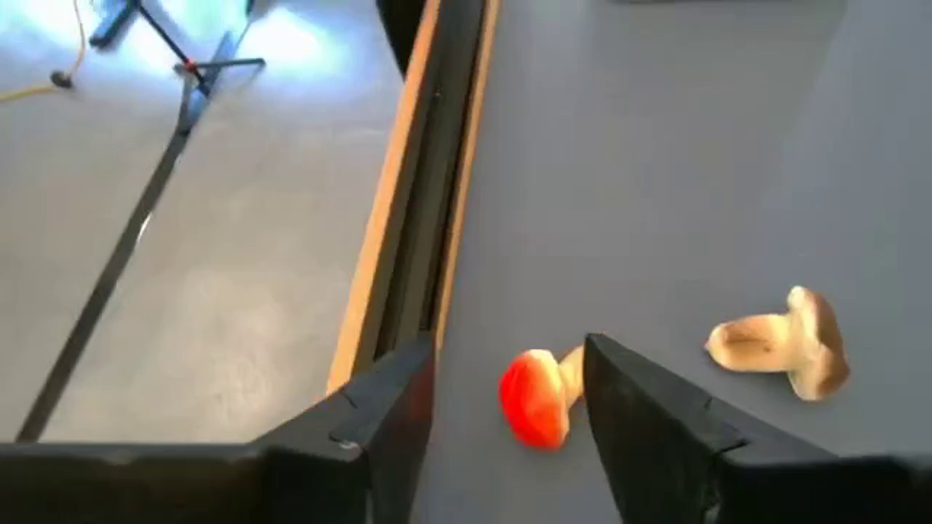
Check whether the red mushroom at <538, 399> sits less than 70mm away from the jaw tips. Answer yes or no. yes
